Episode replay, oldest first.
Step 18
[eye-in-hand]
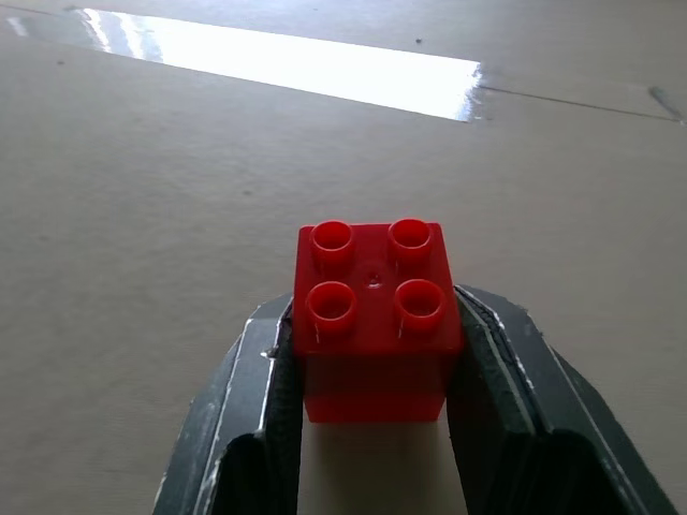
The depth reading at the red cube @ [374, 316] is 76 mm.
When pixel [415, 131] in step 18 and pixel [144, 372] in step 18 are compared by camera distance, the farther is pixel [415, 131] in step 18.
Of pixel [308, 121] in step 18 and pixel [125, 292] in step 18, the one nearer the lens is pixel [125, 292] in step 18.
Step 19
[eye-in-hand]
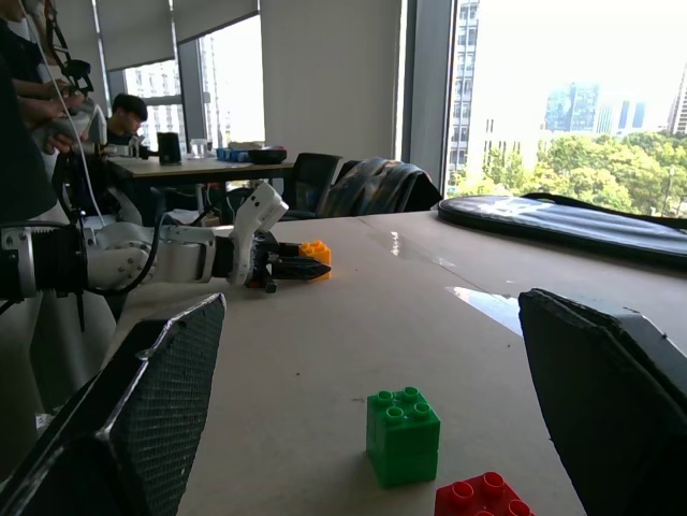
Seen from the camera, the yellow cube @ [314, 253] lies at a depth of 517 mm.
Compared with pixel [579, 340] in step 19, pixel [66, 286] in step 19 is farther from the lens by 321 mm.
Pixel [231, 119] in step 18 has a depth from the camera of 202 mm.
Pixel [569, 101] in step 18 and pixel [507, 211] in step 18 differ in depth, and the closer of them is pixel [507, 211] in step 18.
